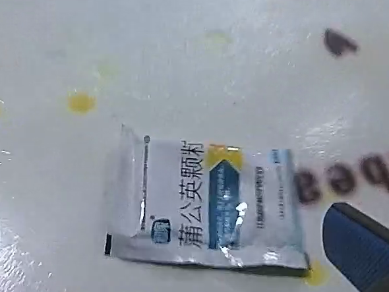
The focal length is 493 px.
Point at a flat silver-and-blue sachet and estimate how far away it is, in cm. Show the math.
Location: (204, 208)
Opposite edges: (105, 192), (297, 212)
Apparent size = sqrt((297 - 105)**2 + (212 - 192)**2) = 193 px
True size ~ 9.6 cm
Distance from the camera = focal length * true size / apparent size = 493 * 9.6 / 193 = 24.5 cm
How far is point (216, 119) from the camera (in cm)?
27.5
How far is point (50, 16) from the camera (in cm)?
30.0
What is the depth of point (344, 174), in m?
0.267
